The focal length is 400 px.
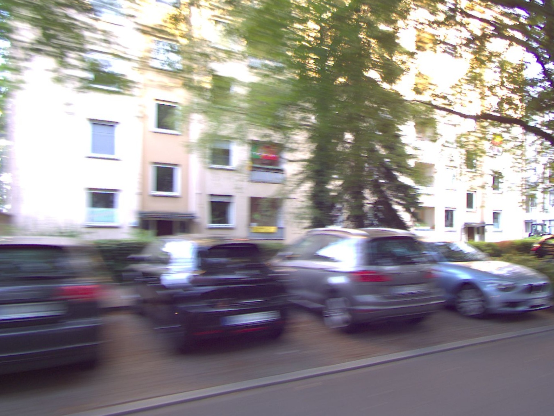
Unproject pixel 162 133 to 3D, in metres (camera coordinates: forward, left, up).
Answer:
(19.00, 5.24, 3.26)

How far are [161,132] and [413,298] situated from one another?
1565 cm

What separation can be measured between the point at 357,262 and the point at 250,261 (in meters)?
1.68

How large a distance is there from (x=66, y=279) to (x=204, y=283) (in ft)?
4.70

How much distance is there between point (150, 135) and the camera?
18.7 m

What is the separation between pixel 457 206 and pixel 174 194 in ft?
63.2

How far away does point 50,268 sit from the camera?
4294 millimetres

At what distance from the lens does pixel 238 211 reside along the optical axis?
20201 mm

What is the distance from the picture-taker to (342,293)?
19.7 feet

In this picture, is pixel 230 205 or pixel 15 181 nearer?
pixel 15 181

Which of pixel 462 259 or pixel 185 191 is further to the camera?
pixel 185 191

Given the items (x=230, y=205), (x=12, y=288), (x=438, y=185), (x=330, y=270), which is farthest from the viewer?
(x=438, y=185)

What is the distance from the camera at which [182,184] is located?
1933cm

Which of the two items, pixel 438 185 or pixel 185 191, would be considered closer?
pixel 185 191

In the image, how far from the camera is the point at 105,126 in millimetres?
17859

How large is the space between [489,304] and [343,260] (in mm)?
2973

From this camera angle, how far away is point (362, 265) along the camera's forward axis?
19.3 ft

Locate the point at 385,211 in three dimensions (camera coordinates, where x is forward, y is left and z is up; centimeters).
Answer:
(1675, -458, -14)

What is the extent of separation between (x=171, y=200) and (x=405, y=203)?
10.5 meters

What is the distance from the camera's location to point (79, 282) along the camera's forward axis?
4007 millimetres

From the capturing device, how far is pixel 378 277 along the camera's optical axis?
579cm

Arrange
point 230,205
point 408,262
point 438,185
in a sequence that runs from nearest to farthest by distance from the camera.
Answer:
point 408,262 < point 230,205 < point 438,185

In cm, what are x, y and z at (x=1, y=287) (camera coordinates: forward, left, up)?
(374, 247, -69)
